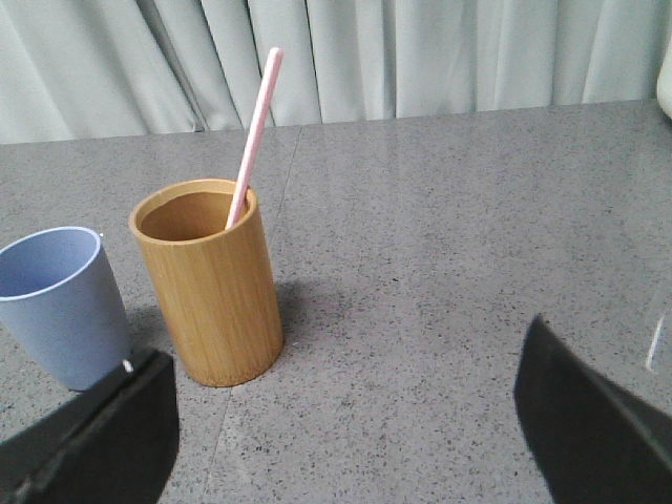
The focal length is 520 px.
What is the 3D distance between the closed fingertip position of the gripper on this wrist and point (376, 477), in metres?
0.227

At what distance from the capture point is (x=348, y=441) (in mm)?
334

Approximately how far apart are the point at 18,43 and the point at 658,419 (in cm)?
84.9

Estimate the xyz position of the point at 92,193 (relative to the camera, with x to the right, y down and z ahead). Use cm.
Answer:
(-29.8, -5.7, 64.8)

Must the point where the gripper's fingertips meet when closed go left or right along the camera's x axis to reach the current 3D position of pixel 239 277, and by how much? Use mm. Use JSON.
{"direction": "left", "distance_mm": 62}

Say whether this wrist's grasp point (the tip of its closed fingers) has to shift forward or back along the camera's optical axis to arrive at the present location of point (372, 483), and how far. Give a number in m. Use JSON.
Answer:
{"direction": "forward", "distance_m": 0.194}

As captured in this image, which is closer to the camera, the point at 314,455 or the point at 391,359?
the point at 314,455

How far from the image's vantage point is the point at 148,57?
2.324 ft

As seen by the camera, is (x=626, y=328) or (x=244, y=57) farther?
(x=244, y=57)

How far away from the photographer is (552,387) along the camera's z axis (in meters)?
0.097

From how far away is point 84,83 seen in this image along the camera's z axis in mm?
743

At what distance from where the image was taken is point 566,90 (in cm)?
71.5

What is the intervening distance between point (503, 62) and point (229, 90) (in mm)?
377

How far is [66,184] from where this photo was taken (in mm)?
674

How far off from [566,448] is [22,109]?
2.883ft

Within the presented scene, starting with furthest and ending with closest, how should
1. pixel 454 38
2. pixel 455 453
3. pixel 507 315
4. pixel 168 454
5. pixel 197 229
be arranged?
1. pixel 454 38
2. pixel 507 315
3. pixel 197 229
4. pixel 455 453
5. pixel 168 454

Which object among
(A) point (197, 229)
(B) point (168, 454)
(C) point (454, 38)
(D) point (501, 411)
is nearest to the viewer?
(B) point (168, 454)

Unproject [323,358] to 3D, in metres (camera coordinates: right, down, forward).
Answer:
(-0.007, 0.090, 0.393)

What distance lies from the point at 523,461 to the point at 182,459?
8.36 inches

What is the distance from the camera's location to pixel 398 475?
1.026ft

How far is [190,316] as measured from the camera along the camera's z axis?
13.34 inches

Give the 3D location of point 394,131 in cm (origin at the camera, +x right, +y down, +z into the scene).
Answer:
(8.5, -14.9, 71.2)

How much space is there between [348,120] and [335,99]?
0.121 feet

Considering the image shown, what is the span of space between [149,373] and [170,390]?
0.013 metres

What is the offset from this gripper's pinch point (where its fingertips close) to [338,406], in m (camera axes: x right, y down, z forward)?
(0.001, 0.083, 0.239)

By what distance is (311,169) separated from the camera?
2.114 feet

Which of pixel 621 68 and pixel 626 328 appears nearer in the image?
pixel 626 328
